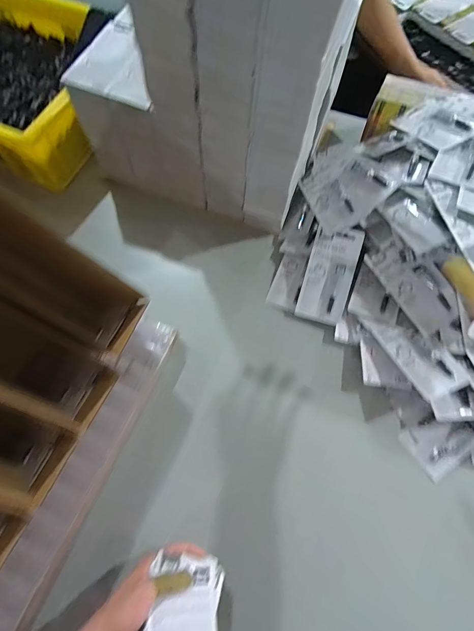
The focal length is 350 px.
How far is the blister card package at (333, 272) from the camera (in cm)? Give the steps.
Edge pixels: (351, 229), (324, 324)
Physical size: about 17.1 cm
Apparent size = sqrt((351 - 324)^2 + (324 - 229)^2) = 99 px
Distance = focal length * physical size / apparent size = 350 * 17.1 / 99 = 60.5 cm
